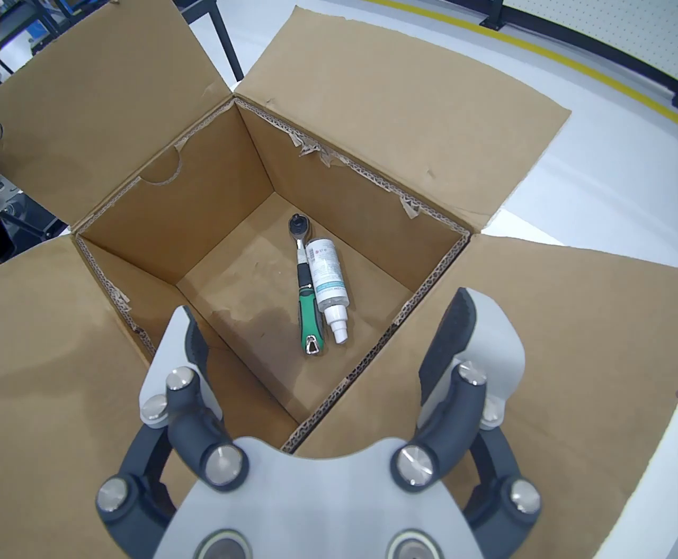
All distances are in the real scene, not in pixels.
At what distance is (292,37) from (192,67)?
0.374ft

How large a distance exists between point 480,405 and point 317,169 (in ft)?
0.850

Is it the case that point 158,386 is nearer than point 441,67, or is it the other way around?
point 158,386

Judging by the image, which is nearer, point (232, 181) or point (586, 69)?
point (232, 181)

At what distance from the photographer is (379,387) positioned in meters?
0.159

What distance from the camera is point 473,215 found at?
0.616 ft

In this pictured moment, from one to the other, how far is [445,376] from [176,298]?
13.92 inches

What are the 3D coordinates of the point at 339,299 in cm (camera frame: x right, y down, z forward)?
(0.7, 2.5, 29.8)

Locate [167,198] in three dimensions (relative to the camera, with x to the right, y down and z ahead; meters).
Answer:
(-0.193, -0.093, 0.291)

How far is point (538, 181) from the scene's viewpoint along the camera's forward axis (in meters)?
1.078

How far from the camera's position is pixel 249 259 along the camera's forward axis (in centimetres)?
38.4

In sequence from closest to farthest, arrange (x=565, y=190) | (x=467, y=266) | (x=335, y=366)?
(x=467, y=266)
(x=335, y=366)
(x=565, y=190)

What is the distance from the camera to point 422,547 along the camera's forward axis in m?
0.048

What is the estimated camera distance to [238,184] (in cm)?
35.7

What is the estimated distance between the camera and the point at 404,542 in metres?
0.048

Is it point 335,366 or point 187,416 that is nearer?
point 187,416

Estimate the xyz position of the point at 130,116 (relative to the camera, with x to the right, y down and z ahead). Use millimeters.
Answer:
(-199, -160, 234)

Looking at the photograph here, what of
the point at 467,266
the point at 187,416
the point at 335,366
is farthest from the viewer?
the point at 335,366

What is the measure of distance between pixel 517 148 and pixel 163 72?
33.2 cm

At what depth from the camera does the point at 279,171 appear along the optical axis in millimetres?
339

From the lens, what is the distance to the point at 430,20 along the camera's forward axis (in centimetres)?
163.0

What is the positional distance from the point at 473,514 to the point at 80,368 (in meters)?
0.244

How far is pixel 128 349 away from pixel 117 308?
4.5 centimetres
